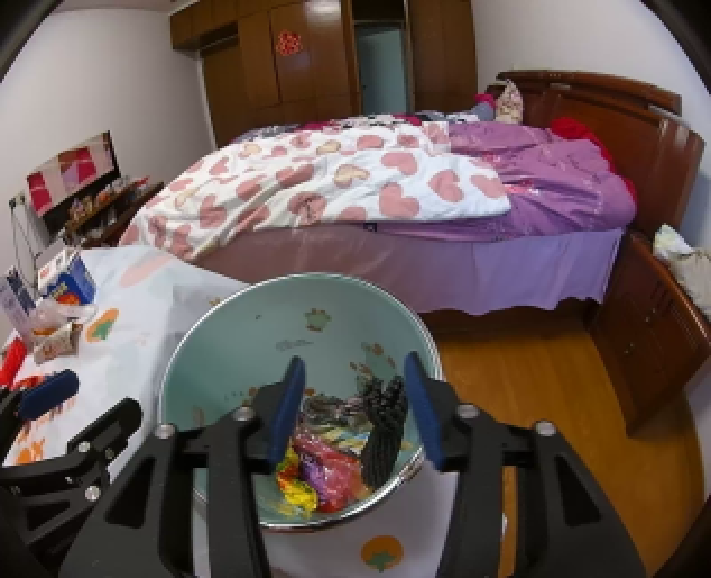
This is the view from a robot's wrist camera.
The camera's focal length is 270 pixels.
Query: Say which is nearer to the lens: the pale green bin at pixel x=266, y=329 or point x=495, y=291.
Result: The pale green bin at pixel x=266, y=329
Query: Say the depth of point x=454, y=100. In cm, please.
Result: 241.8 centimetres
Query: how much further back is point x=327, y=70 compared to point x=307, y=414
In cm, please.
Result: 197.9 centimetres
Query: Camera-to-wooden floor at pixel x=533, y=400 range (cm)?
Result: 70.3 centimetres
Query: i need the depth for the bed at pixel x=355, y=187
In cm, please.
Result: 71.2 centimetres
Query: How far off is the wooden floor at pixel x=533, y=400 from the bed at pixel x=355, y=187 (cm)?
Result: 86.6 centimetres
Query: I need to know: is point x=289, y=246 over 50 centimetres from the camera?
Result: Yes
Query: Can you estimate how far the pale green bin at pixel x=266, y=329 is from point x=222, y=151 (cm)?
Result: 118.4 centimetres
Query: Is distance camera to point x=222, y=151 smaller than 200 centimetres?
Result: Yes
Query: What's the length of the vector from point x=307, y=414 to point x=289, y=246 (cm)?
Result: 50.5 centimetres
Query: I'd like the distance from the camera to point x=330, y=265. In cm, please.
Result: 76.0 centimetres
